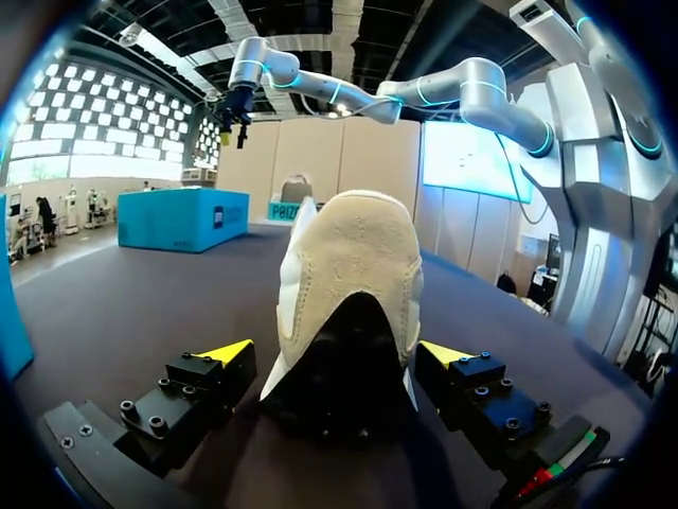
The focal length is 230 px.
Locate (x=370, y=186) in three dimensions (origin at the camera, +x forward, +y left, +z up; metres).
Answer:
(2.192, -0.334, 0.748)

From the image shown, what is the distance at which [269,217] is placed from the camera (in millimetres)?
1806

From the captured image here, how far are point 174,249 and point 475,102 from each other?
0.75 metres

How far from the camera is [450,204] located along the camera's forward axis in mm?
2142

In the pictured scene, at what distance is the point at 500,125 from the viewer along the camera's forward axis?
0.34 metres

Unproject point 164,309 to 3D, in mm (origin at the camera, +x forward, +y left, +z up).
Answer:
(188, 190, -55)

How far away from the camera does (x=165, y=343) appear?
14.0cm

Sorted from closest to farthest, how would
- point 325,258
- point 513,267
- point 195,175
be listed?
1. point 325,258
2. point 513,267
3. point 195,175

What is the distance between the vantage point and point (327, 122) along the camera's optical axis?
2080 mm

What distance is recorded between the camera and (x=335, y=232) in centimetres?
8.3

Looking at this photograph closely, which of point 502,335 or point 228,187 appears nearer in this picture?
point 502,335

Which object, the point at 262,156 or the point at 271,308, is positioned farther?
the point at 262,156

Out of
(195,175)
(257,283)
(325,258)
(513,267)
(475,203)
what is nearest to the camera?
(325,258)

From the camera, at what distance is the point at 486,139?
140.5 cm

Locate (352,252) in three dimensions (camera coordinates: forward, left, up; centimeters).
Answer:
(8.1, -0.5, 0.2)

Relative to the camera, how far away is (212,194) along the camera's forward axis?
0.45 meters

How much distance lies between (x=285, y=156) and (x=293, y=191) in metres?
0.72

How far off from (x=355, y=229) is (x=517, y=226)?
3154 millimetres

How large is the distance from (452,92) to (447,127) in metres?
1.59

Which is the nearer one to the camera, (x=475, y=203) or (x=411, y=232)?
(x=411, y=232)

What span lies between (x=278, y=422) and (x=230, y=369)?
0.163ft

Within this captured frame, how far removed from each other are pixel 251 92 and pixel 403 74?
5.18 meters

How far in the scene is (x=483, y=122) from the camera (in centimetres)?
36.0
